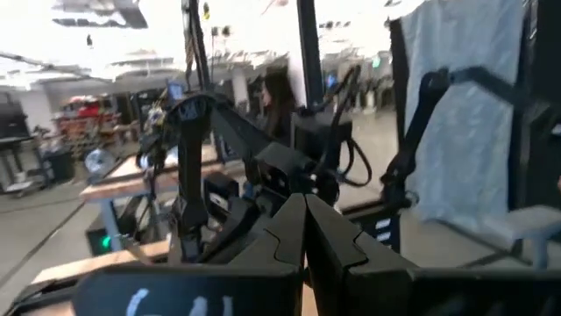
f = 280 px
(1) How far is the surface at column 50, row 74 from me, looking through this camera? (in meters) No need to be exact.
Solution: 4.5
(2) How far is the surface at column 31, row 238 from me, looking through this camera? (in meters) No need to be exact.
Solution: 3.1
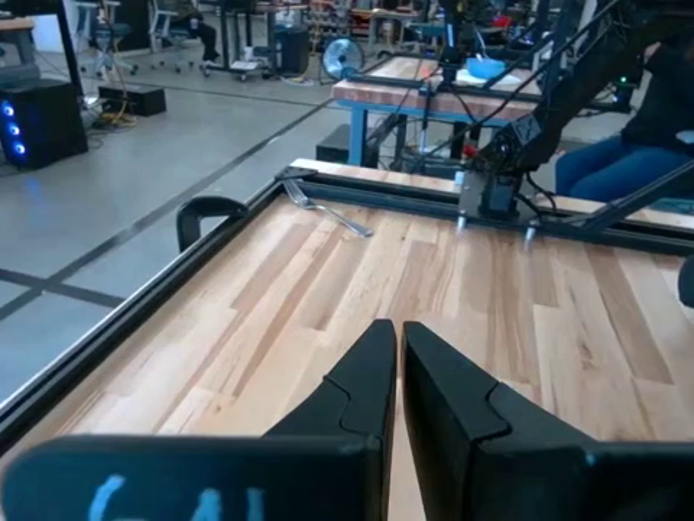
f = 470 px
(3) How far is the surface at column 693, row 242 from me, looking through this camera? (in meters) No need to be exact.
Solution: 0.7
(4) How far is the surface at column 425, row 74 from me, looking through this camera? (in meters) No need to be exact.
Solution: 2.0
